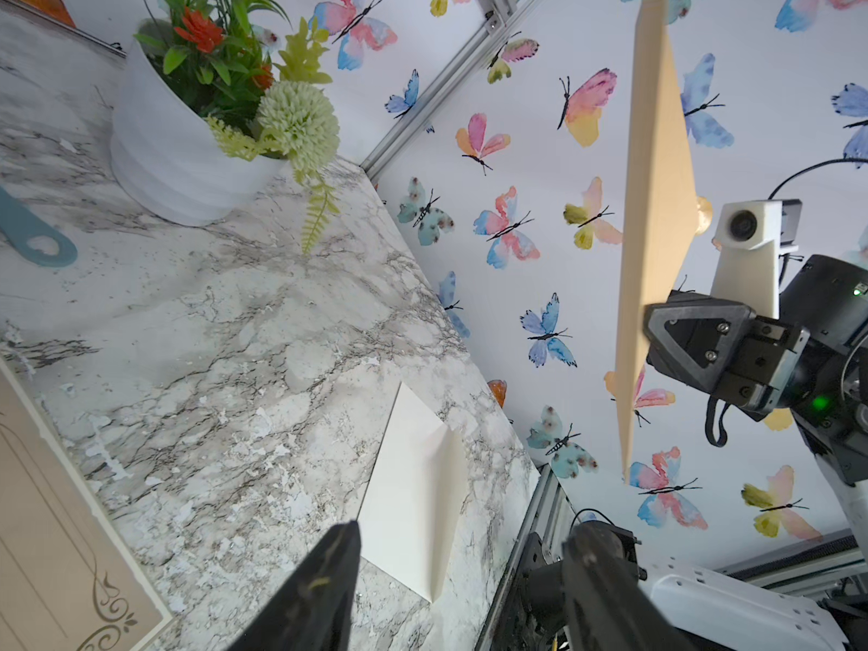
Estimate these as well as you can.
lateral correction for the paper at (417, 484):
Left.
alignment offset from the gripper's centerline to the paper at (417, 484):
4.8 cm to the left, 26.5 cm down.
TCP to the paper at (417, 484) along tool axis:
25.3 cm.
